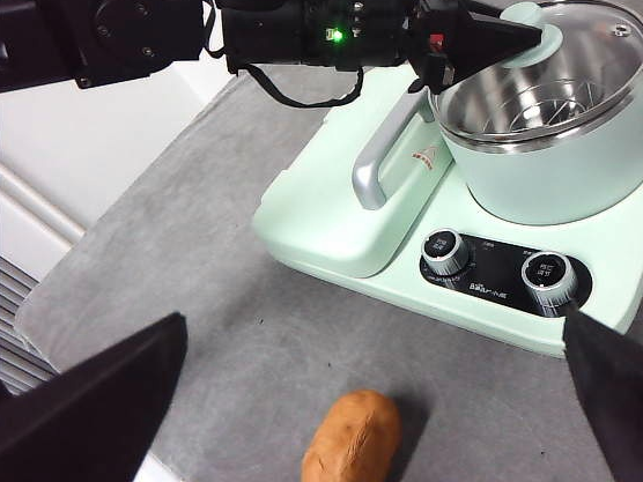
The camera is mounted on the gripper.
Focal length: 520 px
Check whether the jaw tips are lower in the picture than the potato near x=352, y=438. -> no
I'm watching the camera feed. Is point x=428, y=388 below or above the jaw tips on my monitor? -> below
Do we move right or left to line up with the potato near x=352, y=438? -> left
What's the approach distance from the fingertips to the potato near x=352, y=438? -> 6.9 in
